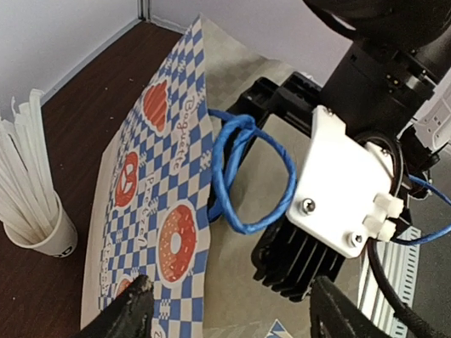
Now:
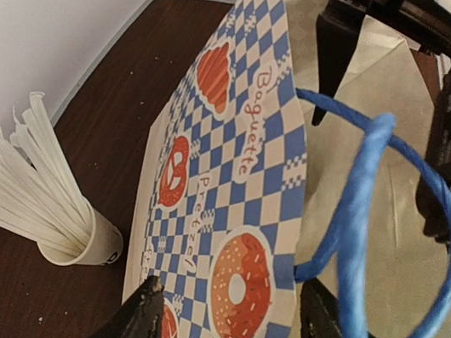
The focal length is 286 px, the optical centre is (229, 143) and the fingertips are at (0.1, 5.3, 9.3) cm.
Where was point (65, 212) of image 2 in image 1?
[36, 200]
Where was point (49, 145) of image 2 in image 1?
[36, 137]
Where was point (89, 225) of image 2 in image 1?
[54, 216]
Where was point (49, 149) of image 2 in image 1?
[35, 140]
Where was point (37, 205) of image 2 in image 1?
[11, 187]
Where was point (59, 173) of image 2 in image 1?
[38, 164]
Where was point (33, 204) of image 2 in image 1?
[9, 186]
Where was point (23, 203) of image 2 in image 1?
[0, 184]
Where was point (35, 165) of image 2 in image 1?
[23, 151]
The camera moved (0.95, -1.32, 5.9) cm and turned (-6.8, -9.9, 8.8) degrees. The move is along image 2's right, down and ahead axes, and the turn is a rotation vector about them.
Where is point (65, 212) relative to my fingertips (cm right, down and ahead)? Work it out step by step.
Match in image 1: (36, 200)
Lens distortion: too large to triangulate
Depth by eye ~ 27.2 cm
Right of the camera ~ -17.9 cm
Down from the camera ~ 7.5 cm
From the fingertips = (right, down, depth) - fingertips = (-17.9, 7.5, 27.2) - (0.1, 5.3, 9.3) = (-18.0, 2.2, 17.9) cm
Would the fingertips close on that exact spot? no
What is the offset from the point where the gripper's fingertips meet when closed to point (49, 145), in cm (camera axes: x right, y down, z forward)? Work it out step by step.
Match in image 1: (36, 137)
Lens distortion: too large to triangulate
Depth by eye ~ 24.3 cm
Right of the camera ~ -17.6 cm
Down from the camera ~ 0.2 cm
From the fingertips = (right, down, depth) - fingertips = (-17.6, 0.2, 24.3) - (0.1, 5.3, 9.3) = (-17.7, -5.1, 15.0) cm
Would the fingertips close on that exact spot? no
